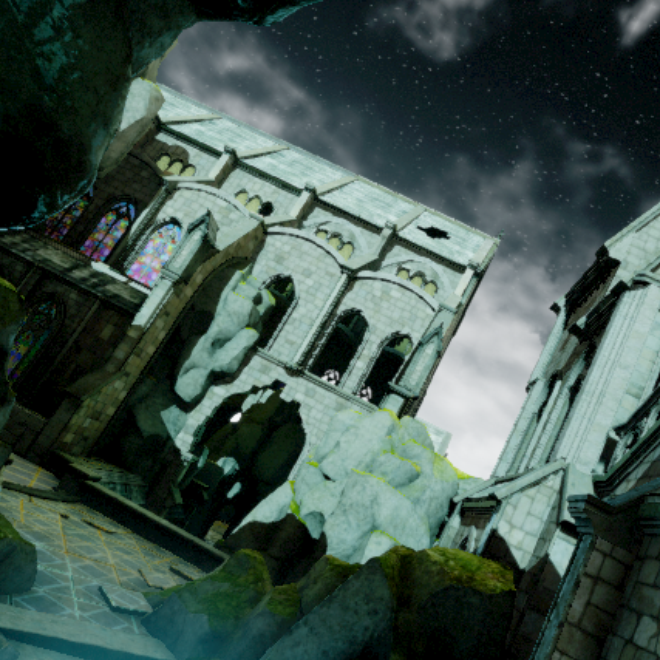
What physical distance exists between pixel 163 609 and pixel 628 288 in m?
13.5

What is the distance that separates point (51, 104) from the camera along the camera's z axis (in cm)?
562

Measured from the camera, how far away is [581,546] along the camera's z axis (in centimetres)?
603

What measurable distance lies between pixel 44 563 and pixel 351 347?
32.5m

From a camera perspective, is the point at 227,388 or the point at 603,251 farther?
the point at 227,388

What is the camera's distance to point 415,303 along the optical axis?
90.6ft

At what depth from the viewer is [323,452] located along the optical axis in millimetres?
20116

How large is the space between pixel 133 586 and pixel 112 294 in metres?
15.8

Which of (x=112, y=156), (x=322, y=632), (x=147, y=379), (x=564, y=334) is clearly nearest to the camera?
(x=322, y=632)

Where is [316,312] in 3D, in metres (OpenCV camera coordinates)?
(-0.61, -0.79, 27.98)

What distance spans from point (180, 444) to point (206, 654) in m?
17.1

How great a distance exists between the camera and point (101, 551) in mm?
14026

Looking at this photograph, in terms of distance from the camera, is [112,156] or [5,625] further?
[112,156]

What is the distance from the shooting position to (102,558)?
13.5 m

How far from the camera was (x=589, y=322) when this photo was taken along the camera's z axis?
1487 centimetres

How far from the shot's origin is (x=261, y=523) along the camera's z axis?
61.8 ft

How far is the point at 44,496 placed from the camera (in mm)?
16690

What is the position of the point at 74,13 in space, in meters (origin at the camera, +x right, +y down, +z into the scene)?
(-2.46, -3.08, 5.70)

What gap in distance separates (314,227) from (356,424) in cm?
1731

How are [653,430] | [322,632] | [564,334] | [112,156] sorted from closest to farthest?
[322,632], [653,430], [564,334], [112,156]

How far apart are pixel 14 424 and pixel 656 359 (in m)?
23.3

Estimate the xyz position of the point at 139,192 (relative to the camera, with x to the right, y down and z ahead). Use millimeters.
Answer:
(-10746, -7701, 31553)

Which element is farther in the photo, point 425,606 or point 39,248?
point 39,248
